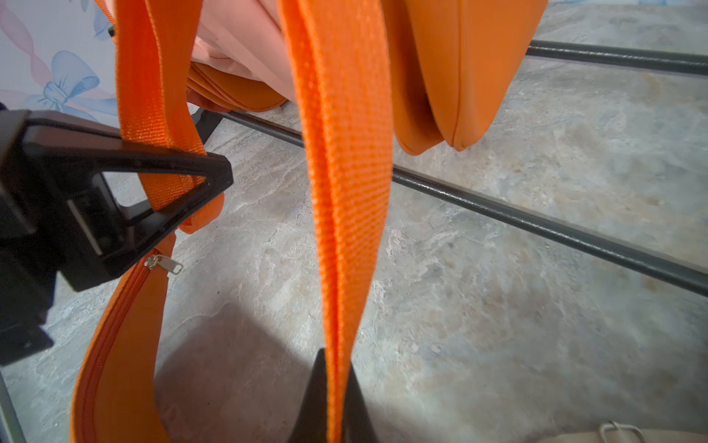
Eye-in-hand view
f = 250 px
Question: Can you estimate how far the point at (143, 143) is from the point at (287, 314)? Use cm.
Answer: 17.7 cm.

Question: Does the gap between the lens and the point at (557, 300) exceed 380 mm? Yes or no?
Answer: No.

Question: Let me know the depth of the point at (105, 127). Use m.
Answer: 0.120 m.

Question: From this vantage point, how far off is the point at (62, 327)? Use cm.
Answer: 31.7 cm.

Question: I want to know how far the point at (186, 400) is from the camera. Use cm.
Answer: 23.6 cm.

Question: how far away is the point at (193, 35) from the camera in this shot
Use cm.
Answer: 11.4 cm.

